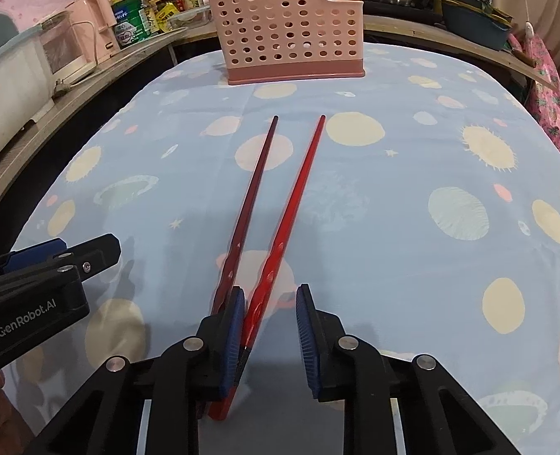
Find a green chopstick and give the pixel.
not visible
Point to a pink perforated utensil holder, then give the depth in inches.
(291, 29), 10 inches
